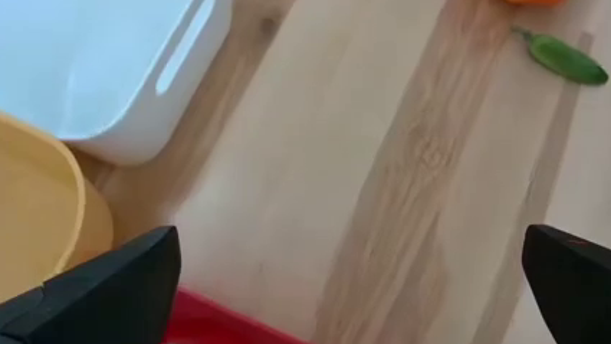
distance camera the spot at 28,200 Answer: 254mm
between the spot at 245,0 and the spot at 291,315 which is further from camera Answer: the spot at 245,0
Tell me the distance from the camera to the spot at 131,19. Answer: 284mm
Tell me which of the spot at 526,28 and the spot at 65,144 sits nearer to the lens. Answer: the spot at 65,144
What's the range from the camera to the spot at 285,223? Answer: 264mm
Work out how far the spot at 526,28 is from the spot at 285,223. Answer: 203mm
